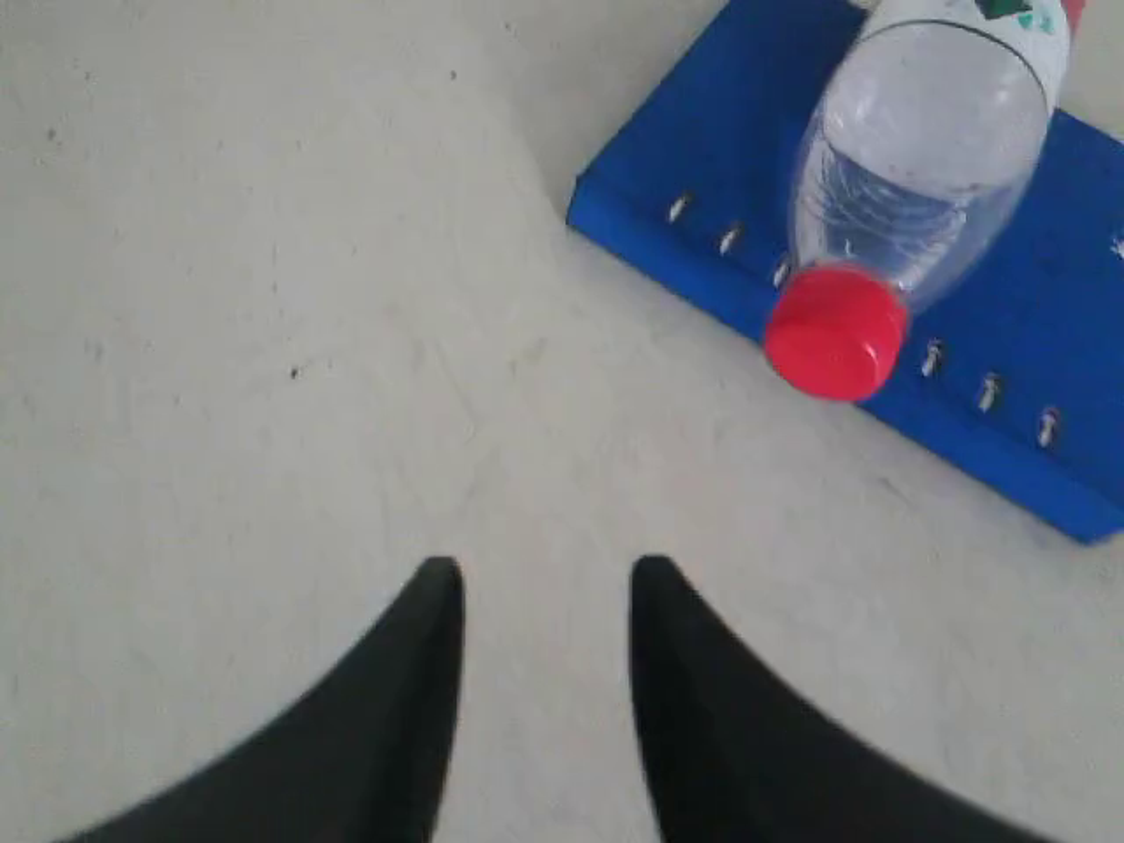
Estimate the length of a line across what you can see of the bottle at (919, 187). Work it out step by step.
Actual size ≈ 6.5 cm
Edges: (801, 145), (1008, 219)
Size in the image = sqrt((1008 - 801)^2 + (219 - 145)^2) = 220 px
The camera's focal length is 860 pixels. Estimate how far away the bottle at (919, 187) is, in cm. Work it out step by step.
Distance from the camera = focal length * actual size / size in the image = 860 * 6.5 / 220 = 25.4 cm
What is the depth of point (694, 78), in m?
0.309
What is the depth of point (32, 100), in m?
0.289
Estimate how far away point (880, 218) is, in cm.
25.1
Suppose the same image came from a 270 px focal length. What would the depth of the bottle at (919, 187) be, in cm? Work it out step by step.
Distance from the camera = focal length * actual size / size in the image = 270 * 6.5 / 220 = 8.0 cm
